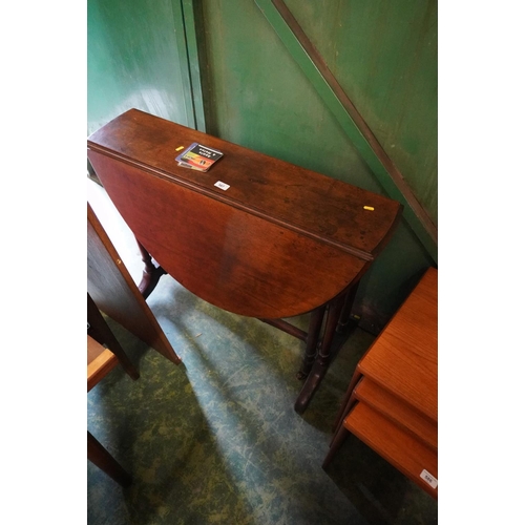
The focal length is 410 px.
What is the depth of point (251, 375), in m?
1.524
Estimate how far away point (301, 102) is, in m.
1.190
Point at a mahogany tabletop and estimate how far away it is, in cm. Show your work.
Location: (239, 223)
Edges: (88, 155), (365, 267)
Apparent size = √((365 − 88)² + (267 − 155)²) = 299 px
Real size ≈ 81.6 cm
Depth = focal length × real size ÷ apparent size = 410 × 81.6 ÷ 299 = 111.9 cm
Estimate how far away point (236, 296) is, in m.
1.156
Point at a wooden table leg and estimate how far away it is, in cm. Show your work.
Location: (321, 355)
Edges: (301, 413), (342, 294)
Apparent size = √((342 − 301)² + (413 − 294)²) = 126 px
Real size ≈ 43.4 cm
Depth = focal length × real size ÷ apparent size = 410 × 43.4 ÷ 126 = 141.2 cm
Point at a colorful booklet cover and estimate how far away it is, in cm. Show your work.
Location: (198, 158)
Edges: (175, 159), (222, 155)
Apparent size = √((222 − 175)² + (159 − 155)²) = 47 px
Real size ≈ 13.5 cm
Depth = focal length × real size ÷ apparent size = 410 × 13.5 ÷ 47 = 117.8 cm
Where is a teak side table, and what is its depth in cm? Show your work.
Location: (399, 390)
Edges: (391, 461), (431, 268)
Apparent size = √((431 − 391)² + (461 − 268)²) = 197 px
Real size ≈ 49.6 cm
Depth = focal length × real size ÷ apparent size = 410 × 49.6 ÷ 197 = 103.2 cm
